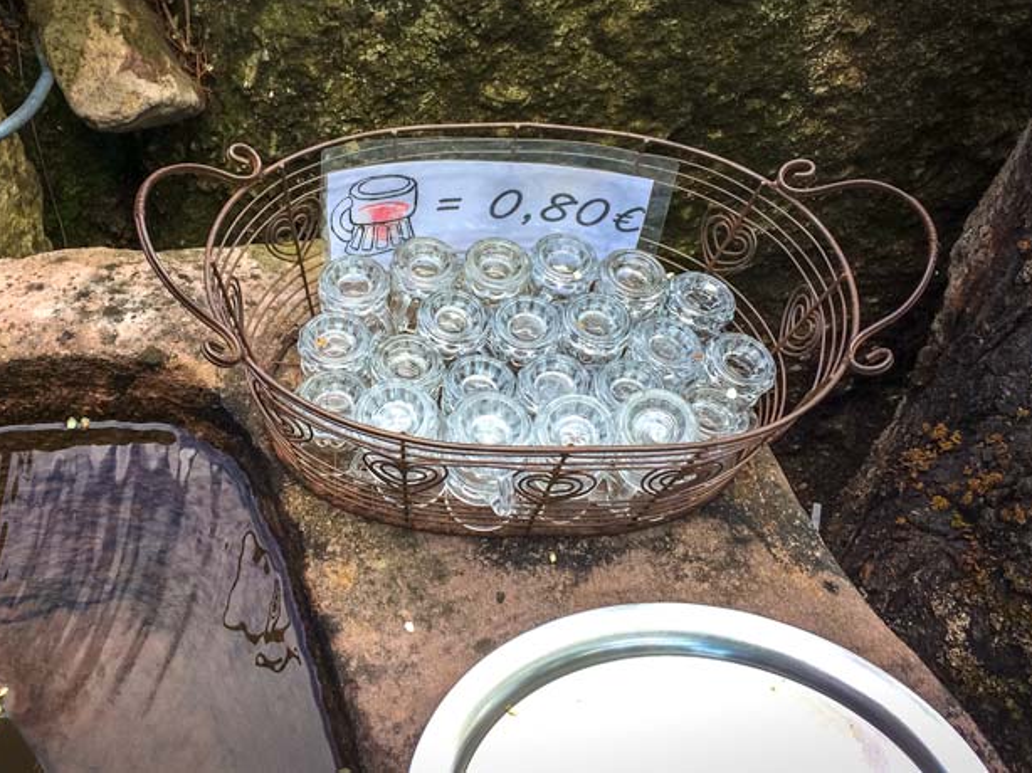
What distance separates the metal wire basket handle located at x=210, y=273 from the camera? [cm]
roughly 75.7 centimeters
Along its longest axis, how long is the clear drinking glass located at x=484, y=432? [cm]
roughly 7.8 centimeters
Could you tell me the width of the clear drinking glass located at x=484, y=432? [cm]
roughly 4.6 centimeters
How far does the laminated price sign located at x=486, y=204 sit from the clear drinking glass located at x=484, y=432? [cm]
roughly 14.9 centimeters
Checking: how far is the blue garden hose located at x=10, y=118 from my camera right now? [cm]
roughly 91.4 centimeters
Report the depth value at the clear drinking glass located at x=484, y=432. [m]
roughly 0.715 meters
